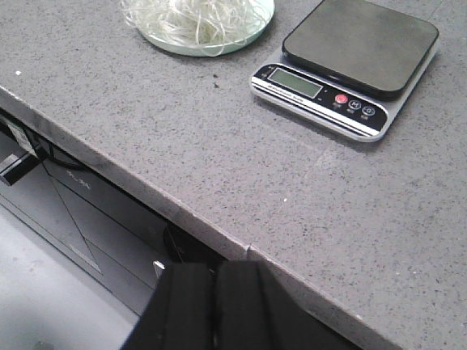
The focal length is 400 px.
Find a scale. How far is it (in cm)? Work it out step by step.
Position in the image: (349, 66)
Opposite edges: (289, 35), (411, 90)
Apparent span = √((411 − 289)² + (90 − 35)²) = 134 px
Actual span ≈ 14.1 cm
Distance = focal length × actual span ÷ apparent span = 400 × 14.1 ÷ 134 = 42.1 cm
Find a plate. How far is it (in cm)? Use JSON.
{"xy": [158, 40], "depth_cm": 46.7}
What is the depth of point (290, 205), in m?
0.36
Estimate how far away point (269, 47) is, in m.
0.49
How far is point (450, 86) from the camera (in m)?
0.45
